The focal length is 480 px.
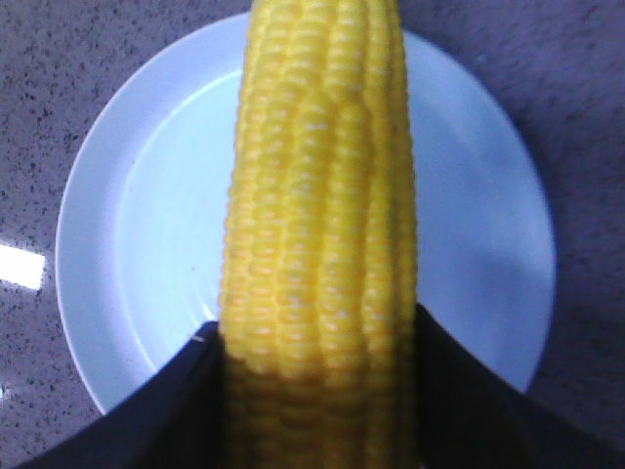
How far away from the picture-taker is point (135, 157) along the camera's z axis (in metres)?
0.21

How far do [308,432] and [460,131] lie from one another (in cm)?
12.3

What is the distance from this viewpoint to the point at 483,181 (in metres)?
0.17

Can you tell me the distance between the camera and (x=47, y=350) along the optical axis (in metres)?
0.22

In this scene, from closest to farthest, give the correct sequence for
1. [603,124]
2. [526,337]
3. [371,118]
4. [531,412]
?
[531,412] → [371,118] → [526,337] → [603,124]

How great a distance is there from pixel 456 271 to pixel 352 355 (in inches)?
3.86

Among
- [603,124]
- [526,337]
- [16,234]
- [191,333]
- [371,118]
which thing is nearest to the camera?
[371,118]

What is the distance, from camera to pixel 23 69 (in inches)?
9.37

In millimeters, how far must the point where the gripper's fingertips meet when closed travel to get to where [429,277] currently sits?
74

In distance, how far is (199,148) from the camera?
206 millimetres

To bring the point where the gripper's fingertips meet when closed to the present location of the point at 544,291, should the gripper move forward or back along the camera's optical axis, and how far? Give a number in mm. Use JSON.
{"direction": "forward", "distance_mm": 36}

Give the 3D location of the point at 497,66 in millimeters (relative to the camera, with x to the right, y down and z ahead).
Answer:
(71, -59, 184)

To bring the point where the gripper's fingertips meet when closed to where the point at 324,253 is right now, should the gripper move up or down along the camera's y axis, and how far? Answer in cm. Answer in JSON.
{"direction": "up", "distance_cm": 2.6}

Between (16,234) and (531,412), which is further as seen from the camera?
(16,234)

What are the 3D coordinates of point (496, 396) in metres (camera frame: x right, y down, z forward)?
(0.029, 0.026, 0.074)

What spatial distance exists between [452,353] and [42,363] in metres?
0.20

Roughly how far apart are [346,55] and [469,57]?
104 millimetres

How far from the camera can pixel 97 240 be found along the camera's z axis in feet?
0.67

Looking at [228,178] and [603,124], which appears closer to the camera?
[603,124]

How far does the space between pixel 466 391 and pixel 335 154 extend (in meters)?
0.05

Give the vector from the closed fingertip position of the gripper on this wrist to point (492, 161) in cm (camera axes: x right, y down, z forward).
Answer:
(5.9, -5.3, 4.8)

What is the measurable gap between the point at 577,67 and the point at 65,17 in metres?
0.23

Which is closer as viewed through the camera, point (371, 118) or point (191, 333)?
point (371, 118)

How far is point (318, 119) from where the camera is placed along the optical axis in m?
0.10

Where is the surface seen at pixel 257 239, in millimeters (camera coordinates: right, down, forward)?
(-11, 3, 97)

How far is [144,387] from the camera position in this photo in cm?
8.0

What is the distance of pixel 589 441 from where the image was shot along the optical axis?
67mm
